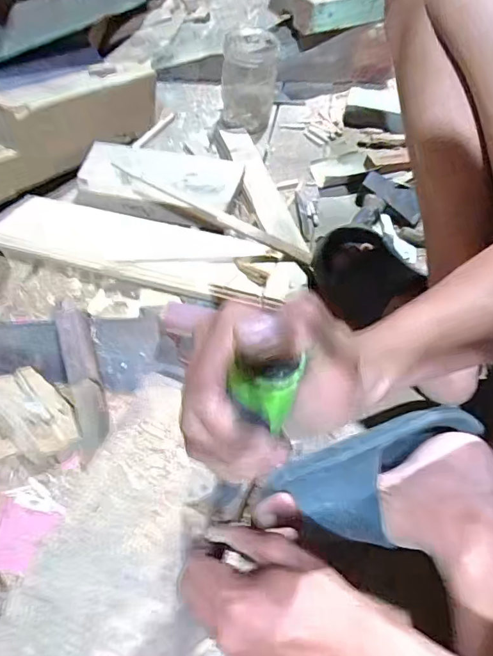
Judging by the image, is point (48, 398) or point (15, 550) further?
point (48, 398)

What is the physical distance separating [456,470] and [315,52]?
2.987 feet

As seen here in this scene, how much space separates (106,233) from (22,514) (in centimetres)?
38.9

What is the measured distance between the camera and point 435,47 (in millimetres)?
388

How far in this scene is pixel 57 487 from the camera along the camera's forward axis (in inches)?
19.32

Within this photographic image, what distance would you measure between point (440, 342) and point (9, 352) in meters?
0.526

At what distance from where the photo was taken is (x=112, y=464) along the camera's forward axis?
1.400 feet

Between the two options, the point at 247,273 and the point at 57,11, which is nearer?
the point at 247,273

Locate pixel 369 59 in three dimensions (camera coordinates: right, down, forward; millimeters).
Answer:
(276, -605, 1011)

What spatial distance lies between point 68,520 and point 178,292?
12.13 inches

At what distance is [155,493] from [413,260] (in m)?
0.523

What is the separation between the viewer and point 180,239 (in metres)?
0.653

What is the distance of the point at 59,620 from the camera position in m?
0.357

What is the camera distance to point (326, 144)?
2.950 ft

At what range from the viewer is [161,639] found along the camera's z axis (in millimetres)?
357

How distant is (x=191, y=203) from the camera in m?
0.690

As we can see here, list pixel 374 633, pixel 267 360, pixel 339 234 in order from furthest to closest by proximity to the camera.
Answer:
pixel 339 234 → pixel 374 633 → pixel 267 360

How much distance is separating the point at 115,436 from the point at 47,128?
1.681ft

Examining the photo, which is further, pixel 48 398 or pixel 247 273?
pixel 247 273

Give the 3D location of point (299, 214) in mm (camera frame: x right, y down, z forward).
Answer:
(90, -191, 758)

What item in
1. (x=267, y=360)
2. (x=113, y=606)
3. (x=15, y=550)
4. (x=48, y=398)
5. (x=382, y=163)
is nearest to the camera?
(x=267, y=360)

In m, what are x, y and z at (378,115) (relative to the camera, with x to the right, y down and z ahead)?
(0.272, -0.439, 0.929)

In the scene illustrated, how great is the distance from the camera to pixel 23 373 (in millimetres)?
549
